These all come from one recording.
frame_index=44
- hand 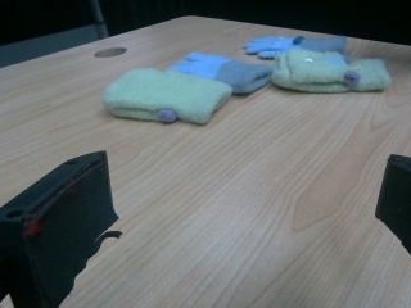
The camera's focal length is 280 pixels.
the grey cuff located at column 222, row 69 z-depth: 0.311 metres
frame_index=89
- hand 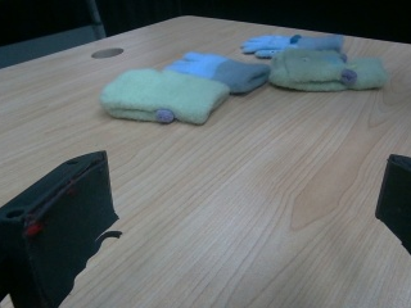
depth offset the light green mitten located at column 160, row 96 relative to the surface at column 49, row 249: 0.192 metres
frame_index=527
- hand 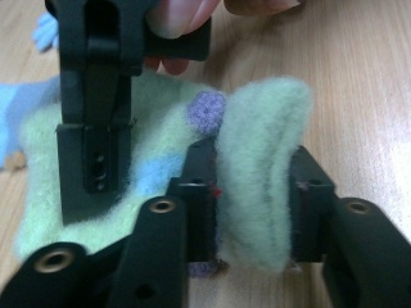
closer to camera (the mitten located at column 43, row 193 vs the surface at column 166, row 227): The surface at column 166, row 227
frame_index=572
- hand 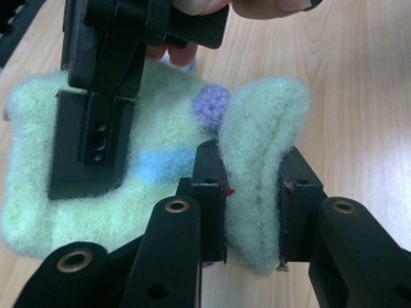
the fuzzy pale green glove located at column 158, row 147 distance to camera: 0.101 metres
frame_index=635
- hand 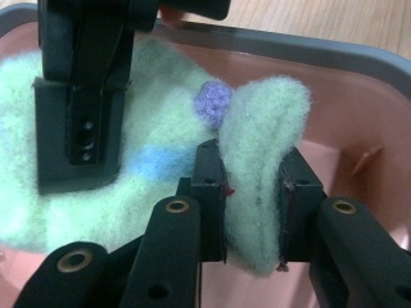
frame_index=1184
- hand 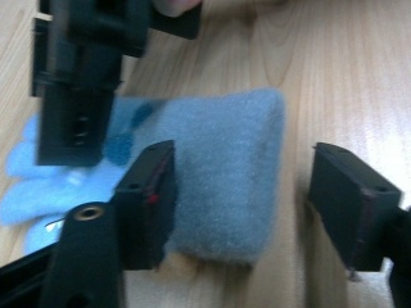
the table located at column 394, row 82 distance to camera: 0.121 metres
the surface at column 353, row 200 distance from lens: 0.068 metres
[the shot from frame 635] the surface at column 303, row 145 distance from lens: 0.179 metres
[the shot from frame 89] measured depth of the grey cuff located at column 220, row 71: 0.308 metres
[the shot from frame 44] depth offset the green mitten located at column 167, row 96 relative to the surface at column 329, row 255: 0.120 metres
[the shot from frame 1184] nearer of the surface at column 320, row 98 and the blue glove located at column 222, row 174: The blue glove located at column 222, row 174
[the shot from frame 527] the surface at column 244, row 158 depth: 0.085 metres
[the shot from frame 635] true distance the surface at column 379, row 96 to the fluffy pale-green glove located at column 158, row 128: 0.088 metres
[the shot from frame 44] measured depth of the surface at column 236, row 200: 0.172 metres
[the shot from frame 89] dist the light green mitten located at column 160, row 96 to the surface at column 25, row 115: 0.147 metres
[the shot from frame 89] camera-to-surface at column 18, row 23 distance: 1.542 metres
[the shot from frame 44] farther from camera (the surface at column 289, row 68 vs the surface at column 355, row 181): The surface at column 289, row 68
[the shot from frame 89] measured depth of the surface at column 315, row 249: 0.140 metres
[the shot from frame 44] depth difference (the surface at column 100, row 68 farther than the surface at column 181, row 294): 0.259 metres
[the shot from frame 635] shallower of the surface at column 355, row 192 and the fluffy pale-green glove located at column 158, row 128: The fluffy pale-green glove located at column 158, row 128
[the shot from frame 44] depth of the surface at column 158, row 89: 0.266 metres
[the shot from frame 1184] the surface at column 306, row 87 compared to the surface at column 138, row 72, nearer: The surface at column 306, row 87
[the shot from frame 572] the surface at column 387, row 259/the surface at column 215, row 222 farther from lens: The surface at column 215, row 222
